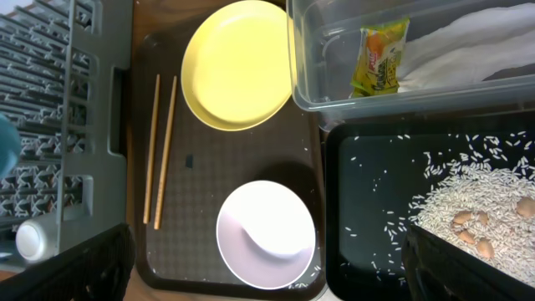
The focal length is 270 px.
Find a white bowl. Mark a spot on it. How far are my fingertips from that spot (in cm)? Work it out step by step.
Where the fingertips would meet: at (264, 248), depth ≈ 9.5 cm
White bowl: at (266, 232), depth ≈ 34.8 cm
Forward = object depth - fingertip depth = 34.8 - 9.5 = 25.3 cm
Right of the fingertips ≈ 0.2 cm
Down from the fingertips ≈ 7.2 cm
Straight-line distance = √(forward² + right² + down²) = √(25.3² + 0.2² + 7.2²) = 26.3 cm
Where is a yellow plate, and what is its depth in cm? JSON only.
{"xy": [235, 79], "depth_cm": 38.9}
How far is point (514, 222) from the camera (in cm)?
25.7
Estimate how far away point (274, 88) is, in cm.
36.5
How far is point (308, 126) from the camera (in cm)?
34.6
